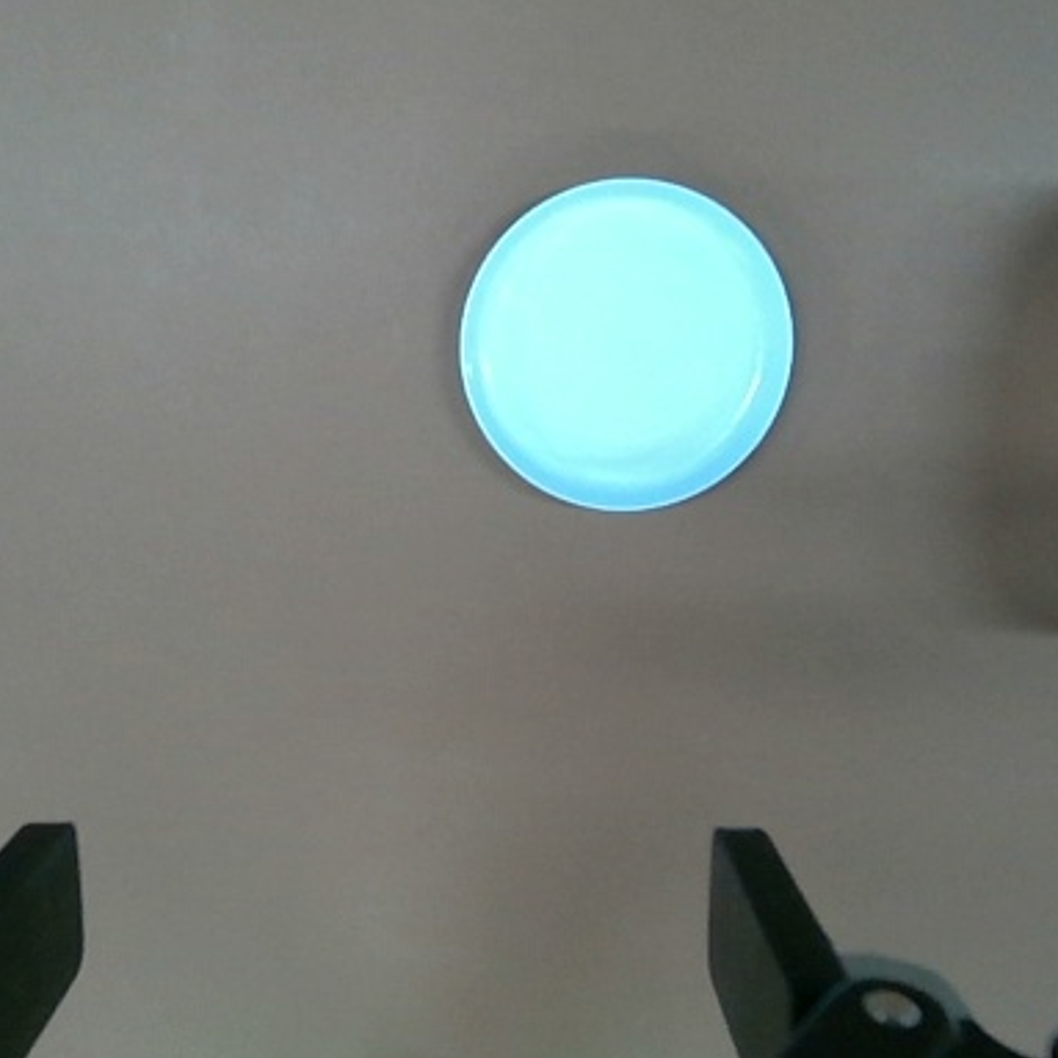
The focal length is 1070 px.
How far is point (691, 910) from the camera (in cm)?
67.0
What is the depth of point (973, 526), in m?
0.62
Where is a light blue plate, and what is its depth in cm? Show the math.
Location: (628, 335)
Opposite edges: (462, 345), (791, 345)
Apparent size = 791 - 462 = 329 px
Physical size ≈ 18.4 cm
Depth = focal length * physical size / apparent size = 1070 * 18.4 / 329 = 59.8 cm
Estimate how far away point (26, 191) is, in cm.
62.7
